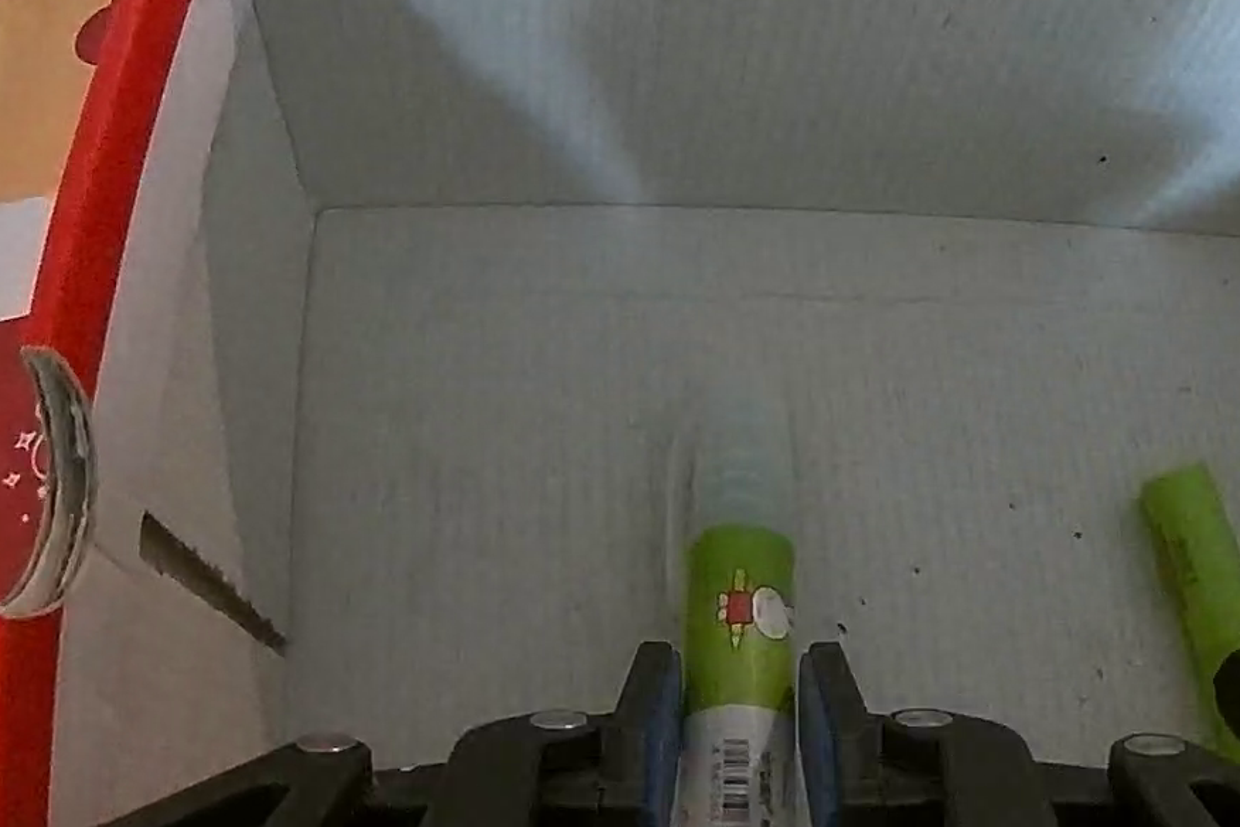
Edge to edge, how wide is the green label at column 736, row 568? About 1.7 cm, judging by the image.
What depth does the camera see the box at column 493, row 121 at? 20.3 cm, roughly.
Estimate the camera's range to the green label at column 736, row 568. Depth: 17.0 cm.
